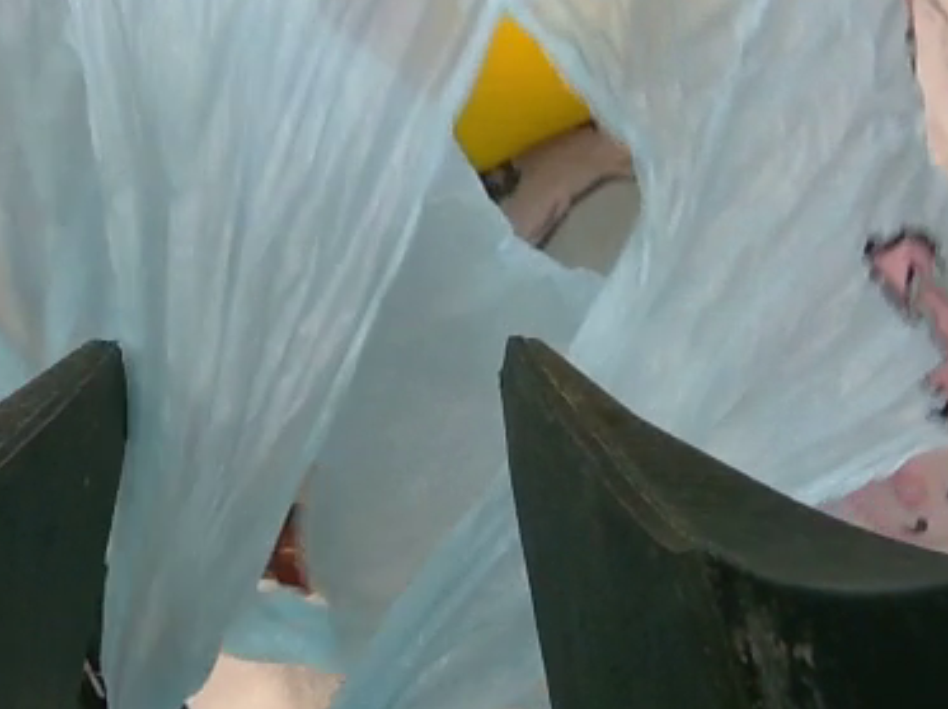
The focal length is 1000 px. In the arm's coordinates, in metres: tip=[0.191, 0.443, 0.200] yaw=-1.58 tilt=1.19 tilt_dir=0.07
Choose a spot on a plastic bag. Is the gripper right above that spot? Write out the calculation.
Plastic bag: pixel (169, 49)
Spot straight below the gripper: (311, 363)
Error right in the picture ≈ -0.017 m
Error up in the picture ≈ 0.045 m
Picture right, in the arm's axes = (cos(yaw), sin(yaw)) = (cos(-1.58), sin(-1.58)) = (-0.009, -1.000)
Picture up, in the arm's axes = (-sin(yaw), cos(yaw)) = (1.000, -0.009)
Move = error right × picture right + error up × picture up = -0.017 × (-0.009, -1.000) + 0.045 × (1.000, -0.009) = (0.045, 0.017) m
New position = tip + move = (0.191, 0.443) + (0.045, 0.017) = (0.236, 0.460) m
Length of the move = √(0.045² + 0.017²) = 0.048 m
Lined up (within 0.02 m)? 0.048 ≥ 0.02, so no
